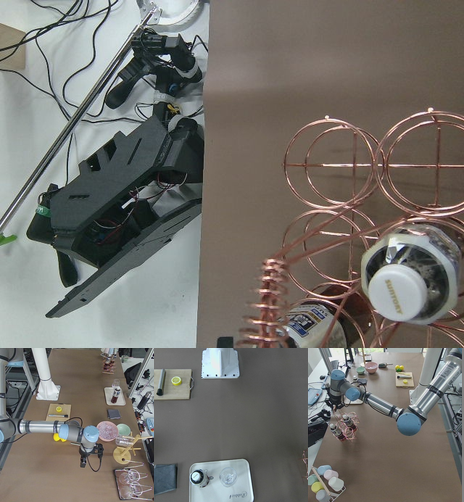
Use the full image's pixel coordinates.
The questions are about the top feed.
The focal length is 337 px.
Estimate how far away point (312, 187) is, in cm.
46.0
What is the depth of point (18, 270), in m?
0.86
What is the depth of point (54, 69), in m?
0.80
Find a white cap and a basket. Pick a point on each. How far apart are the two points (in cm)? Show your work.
White cap: at (400, 285), depth: about 22.7 cm
Basket: at (268, 300), depth: about 27.9 cm
Gap in the image plane: about 8.9 cm
Depth gap = 27.9 - 22.7 = 5.2 cm
Straight-line distance = sqrt(gap in the image plane^2 + depth gap^2) = sqrt(8.9^2 + 5.2^2) = 10.3 cm
